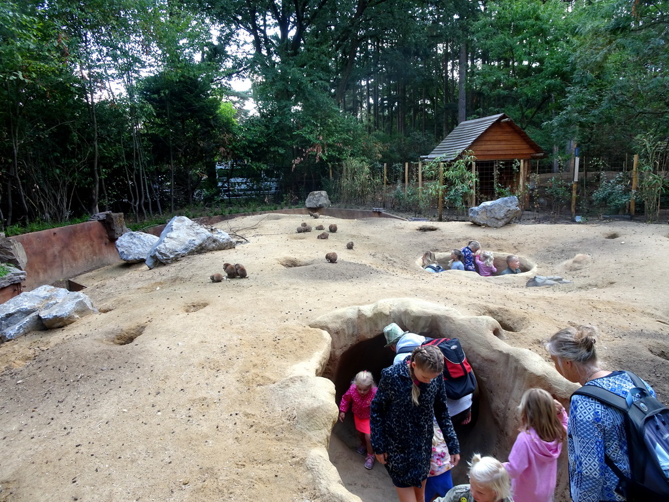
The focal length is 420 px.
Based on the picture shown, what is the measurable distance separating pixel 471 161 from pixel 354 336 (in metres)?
9.40

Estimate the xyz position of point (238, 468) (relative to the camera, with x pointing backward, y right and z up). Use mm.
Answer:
(-2531, -575, -1297)

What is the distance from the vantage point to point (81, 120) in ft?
35.7

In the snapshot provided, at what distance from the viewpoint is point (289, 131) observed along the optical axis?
59.4 ft

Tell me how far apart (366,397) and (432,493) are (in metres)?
1.19

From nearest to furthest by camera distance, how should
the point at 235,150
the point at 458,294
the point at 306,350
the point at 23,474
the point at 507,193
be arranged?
the point at 23,474, the point at 306,350, the point at 458,294, the point at 507,193, the point at 235,150

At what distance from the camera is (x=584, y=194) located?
12.2m

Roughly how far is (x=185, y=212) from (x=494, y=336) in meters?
12.7

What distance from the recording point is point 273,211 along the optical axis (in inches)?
608

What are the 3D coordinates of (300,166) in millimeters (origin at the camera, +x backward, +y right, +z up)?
(-18547, -1500, 3701)

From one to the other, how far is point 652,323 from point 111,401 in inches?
208

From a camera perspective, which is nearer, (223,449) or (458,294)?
(223,449)

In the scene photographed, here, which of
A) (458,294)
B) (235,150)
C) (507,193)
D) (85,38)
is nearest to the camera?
(458,294)

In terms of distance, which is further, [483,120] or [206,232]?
[483,120]

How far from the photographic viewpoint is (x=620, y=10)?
1107cm

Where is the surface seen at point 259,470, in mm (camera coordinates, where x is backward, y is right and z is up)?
(-2512, -443, -1302)

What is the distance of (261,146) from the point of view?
58.9ft

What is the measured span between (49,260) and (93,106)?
4.78 m

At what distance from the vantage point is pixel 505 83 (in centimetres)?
2069

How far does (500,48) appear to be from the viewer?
62.4 feet

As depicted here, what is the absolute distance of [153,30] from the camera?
1075cm

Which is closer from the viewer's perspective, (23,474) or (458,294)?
(23,474)

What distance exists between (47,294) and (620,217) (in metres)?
12.3
